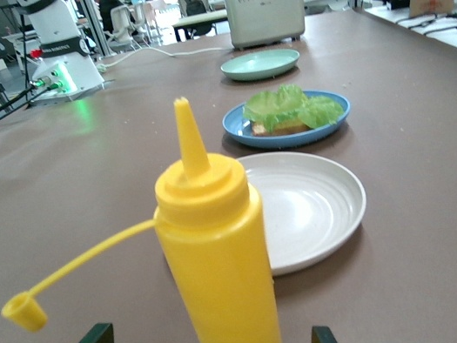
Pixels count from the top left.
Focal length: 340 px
In the image, should the lettuce move up or down to reach the plate at <314, 198>?
Answer:
down
Is my hand over to the right of the plate at <314, 198>?
Answer:
No
Relative to where the plate at <314, 198> is, is the bottle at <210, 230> closer to the lens or farther from it?
Answer:
closer
